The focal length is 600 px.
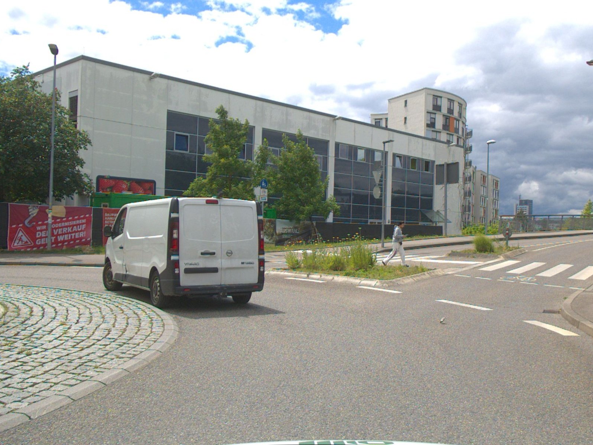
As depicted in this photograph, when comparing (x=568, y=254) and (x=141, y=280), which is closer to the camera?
(x=141, y=280)

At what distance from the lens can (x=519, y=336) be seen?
8344 mm

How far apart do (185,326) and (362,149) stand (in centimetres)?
4442

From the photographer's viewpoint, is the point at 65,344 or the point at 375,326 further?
the point at 375,326

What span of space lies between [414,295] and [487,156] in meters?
29.4

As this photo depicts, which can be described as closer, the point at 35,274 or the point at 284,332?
the point at 284,332

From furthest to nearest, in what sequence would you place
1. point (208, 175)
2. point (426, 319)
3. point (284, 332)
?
point (208, 175), point (426, 319), point (284, 332)

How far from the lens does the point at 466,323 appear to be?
9471mm

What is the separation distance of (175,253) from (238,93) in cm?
3320

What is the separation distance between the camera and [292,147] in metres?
38.8

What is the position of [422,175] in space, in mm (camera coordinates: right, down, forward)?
(12466, -4461, 58661)

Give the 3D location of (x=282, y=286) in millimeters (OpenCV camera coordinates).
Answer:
(-339, 1529, 15155)

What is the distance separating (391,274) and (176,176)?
24.9 metres

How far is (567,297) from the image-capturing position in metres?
12.4

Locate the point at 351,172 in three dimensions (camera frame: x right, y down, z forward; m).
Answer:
(4.69, -4.04, 51.01)

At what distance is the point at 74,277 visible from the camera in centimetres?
1738

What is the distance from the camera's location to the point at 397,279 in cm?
1555

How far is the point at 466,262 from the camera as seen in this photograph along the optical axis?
2157 centimetres

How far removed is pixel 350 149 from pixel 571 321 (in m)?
41.9

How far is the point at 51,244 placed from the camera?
2566 centimetres

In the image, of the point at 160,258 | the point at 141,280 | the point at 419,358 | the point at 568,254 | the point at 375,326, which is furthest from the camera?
the point at 568,254

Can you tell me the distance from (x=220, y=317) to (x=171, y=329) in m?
1.33

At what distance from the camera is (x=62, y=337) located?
24.8 feet
